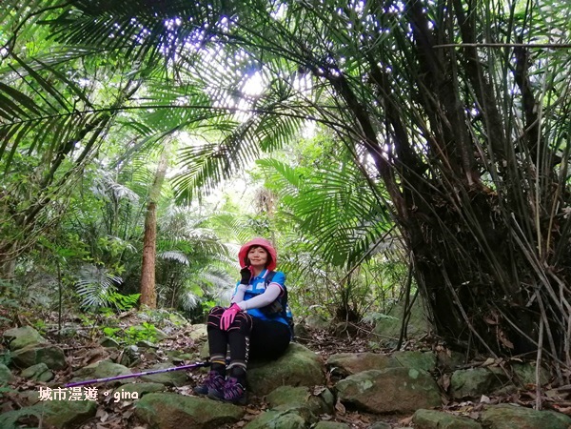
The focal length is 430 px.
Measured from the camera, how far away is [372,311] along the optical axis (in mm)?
4105

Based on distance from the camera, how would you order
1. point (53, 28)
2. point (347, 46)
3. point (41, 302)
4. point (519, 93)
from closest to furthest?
1. point (53, 28)
2. point (347, 46)
3. point (519, 93)
4. point (41, 302)

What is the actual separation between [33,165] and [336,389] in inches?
91.3

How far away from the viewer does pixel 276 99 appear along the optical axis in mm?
2730

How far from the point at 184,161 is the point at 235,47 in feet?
4.18

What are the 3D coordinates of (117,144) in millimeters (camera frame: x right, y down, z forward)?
(-1636, -681, 4219)

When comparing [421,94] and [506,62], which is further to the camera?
[421,94]

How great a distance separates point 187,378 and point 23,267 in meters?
1.91

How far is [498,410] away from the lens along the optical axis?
1.65 m

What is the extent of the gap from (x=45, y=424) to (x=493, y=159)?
221cm

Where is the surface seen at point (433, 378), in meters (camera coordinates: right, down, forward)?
(0.73, 0.81, 2.14)

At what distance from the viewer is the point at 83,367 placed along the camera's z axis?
8.19 ft

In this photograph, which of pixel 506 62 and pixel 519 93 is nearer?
pixel 506 62

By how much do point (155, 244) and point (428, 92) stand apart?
597cm

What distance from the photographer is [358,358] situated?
240 cm

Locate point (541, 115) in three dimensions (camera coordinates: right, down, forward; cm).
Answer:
(121, -47, 205)

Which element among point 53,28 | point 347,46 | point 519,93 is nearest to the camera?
point 53,28

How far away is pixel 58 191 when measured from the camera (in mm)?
2791

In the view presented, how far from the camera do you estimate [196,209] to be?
9203 mm

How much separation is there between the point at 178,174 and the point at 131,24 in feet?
5.80

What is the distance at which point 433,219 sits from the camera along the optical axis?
216cm

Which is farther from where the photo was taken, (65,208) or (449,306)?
(65,208)

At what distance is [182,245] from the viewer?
8.06m
